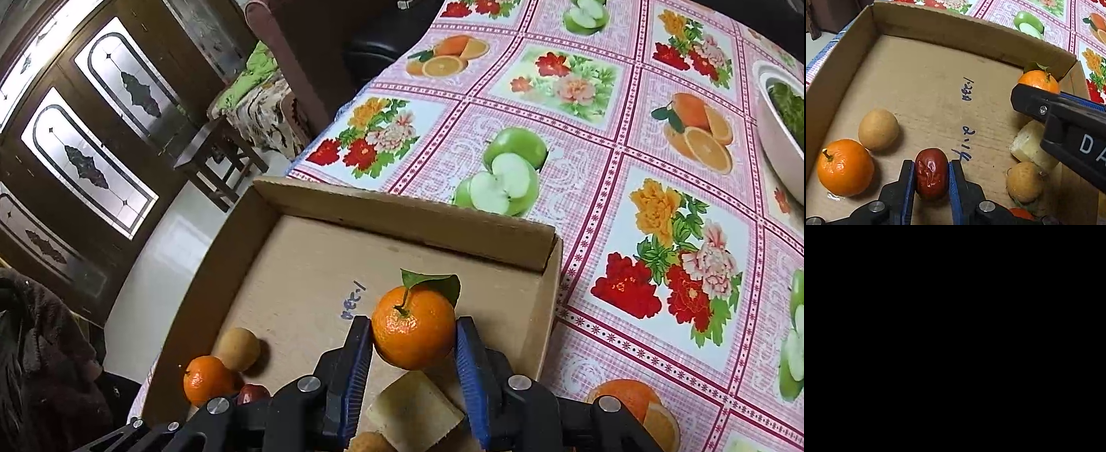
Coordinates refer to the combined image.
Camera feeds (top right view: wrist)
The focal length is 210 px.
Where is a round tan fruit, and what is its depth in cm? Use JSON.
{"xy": [878, 129], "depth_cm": 12.9}
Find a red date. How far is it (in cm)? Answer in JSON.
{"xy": [931, 173], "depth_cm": 11.2}
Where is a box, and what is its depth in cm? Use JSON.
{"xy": [832, 79], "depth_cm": 14.7}
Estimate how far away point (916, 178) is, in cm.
11.5
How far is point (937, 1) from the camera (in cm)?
23.4
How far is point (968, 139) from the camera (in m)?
0.15
